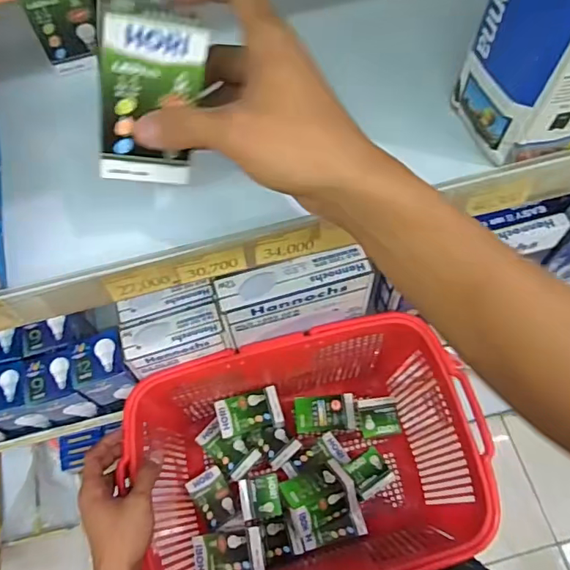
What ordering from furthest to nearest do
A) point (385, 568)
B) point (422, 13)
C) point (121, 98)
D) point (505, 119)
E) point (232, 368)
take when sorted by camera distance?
1. point (232, 368)
2. point (385, 568)
3. point (422, 13)
4. point (505, 119)
5. point (121, 98)

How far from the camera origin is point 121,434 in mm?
572

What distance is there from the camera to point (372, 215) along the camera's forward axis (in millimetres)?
272

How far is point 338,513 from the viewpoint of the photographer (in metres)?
0.658

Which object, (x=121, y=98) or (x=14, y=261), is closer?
(x=121, y=98)

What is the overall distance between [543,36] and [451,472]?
568 mm

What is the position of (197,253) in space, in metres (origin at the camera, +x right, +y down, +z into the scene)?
(-0.062, -0.021, 0.347)

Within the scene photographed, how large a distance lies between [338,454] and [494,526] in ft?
0.792

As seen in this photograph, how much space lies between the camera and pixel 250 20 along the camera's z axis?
28.4cm

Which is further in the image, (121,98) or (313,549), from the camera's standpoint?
(313,549)

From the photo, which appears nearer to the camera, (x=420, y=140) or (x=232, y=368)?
(x=420, y=140)

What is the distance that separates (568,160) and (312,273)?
0.849 ft

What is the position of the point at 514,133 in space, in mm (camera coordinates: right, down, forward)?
(163, -106, 367)

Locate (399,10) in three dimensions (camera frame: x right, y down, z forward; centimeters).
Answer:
(10.1, -24.1, 46.2)

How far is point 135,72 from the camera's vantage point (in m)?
0.267

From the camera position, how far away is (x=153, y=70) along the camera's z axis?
0.270 m

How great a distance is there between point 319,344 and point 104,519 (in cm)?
31.3

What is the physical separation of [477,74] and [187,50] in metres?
0.217

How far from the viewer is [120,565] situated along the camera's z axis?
18.05 inches

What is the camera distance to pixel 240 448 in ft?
2.374

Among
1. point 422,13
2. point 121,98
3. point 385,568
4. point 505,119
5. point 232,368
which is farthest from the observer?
point 232,368

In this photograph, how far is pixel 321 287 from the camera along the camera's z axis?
0.550 meters

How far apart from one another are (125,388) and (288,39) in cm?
47.7
